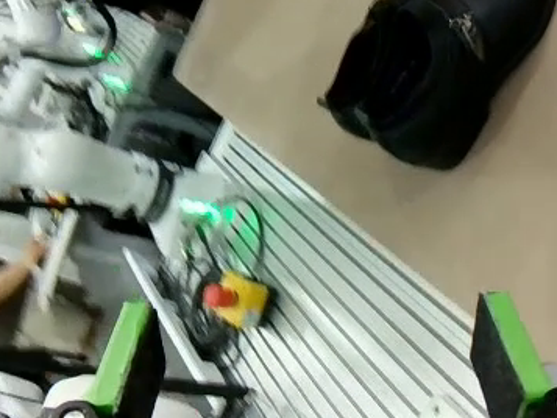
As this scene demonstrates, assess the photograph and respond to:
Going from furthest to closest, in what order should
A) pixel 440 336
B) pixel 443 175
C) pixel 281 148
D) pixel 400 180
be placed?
1. pixel 281 148
2. pixel 440 336
3. pixel 400 180
4. pixel 443 175

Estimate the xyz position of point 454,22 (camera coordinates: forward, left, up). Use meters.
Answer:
(0.424, -0.143, 0.150)

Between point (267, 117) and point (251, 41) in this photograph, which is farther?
point (251, 41)

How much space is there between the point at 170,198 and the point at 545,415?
1.03m

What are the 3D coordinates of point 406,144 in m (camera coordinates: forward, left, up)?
(0.465, -0.108, 0.054)

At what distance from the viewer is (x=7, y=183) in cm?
95.9

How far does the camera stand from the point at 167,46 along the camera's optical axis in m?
2.07

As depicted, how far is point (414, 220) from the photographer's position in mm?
525

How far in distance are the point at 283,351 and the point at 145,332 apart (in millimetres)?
760

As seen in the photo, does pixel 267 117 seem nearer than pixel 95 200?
Yes

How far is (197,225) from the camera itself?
110.6cm

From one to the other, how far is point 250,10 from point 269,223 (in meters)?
0.38

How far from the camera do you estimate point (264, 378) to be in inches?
34.83

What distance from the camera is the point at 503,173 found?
1.483 ft

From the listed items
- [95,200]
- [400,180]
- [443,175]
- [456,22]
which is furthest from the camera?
[95,200]

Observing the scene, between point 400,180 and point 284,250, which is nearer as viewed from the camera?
point 400,180

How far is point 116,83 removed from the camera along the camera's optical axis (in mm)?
2199

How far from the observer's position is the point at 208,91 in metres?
1.02

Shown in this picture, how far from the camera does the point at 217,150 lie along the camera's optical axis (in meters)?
1.24

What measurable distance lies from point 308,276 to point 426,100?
46.7cm

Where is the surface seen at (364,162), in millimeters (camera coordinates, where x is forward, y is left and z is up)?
(608, -93, 50)

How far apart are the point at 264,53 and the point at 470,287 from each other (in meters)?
0.56

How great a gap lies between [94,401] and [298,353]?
74.9 centimetres
